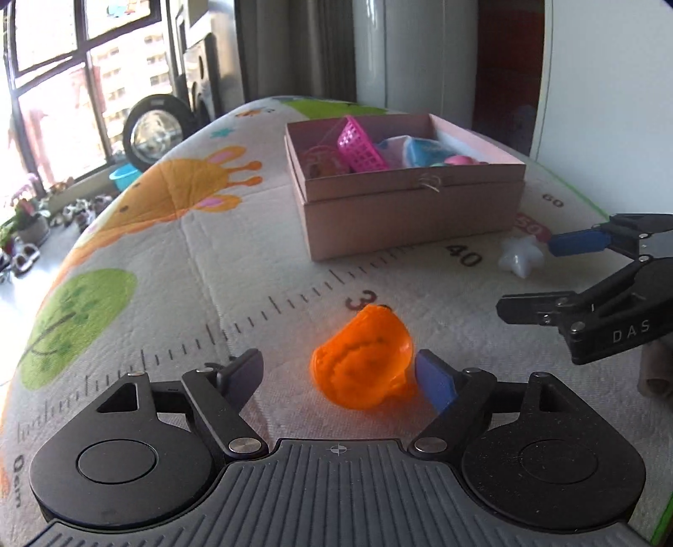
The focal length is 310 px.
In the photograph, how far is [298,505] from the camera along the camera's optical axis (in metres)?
0.04

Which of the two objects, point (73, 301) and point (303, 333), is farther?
point (73, 301)

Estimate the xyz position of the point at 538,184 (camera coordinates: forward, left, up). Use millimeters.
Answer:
(354, -276, 128)

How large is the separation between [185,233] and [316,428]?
0.24 m

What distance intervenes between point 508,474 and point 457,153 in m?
0.35

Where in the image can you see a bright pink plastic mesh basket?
[360,145]

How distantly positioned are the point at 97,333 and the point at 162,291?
0.07 m

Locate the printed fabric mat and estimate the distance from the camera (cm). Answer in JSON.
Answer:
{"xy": [177, 261], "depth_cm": 25.8}

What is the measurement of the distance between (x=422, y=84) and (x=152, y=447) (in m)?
0.79

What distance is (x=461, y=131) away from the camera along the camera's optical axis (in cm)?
31.0

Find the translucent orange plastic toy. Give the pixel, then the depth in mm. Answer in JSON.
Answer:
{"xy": [364, 358], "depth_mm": 135}

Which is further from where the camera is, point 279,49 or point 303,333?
point 279,49

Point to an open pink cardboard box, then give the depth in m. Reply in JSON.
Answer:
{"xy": [404, 211], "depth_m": 0.229}

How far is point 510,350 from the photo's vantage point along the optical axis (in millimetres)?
172

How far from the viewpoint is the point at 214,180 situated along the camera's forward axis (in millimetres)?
384

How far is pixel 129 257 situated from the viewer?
0.27 metres

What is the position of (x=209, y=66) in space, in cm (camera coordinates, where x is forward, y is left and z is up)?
(87.7, 45.9, 75.9)

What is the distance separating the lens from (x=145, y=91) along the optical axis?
1.72 m

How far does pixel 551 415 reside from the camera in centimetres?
6.1

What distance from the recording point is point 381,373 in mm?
135

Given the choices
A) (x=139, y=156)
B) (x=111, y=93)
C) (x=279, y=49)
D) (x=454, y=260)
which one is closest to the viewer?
(x=454, y=260)
